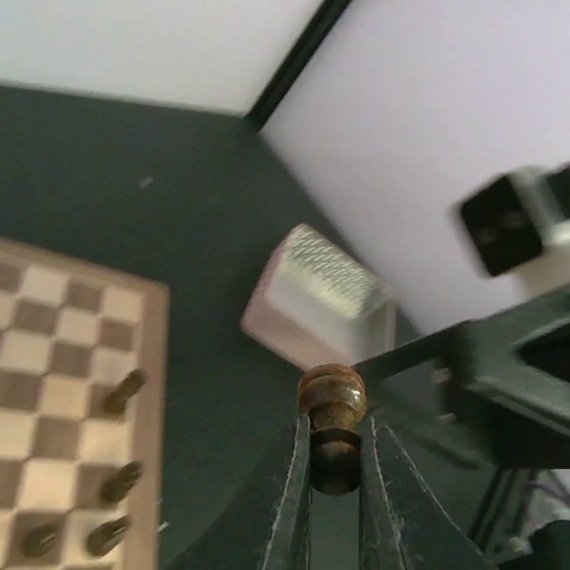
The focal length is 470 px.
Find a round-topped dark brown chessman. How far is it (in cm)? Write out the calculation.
Position in the image: (330, 391)
Edges: (329, 364), (340, 494)
Size in the image = √((340 − 329)² + (494 − 364)²) = 130 px
Real size ≈ 2.7 cm
Distance = focal length × real size / size in the image = 470 × 2.7 / 130 = 9.8 cm
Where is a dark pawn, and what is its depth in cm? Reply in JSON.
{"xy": [103, 539], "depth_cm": 27.1}
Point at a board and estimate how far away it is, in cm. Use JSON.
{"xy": [51, 327], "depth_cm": 35.1}
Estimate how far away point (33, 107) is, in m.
0.52
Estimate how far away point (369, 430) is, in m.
0.09
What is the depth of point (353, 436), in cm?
8.9
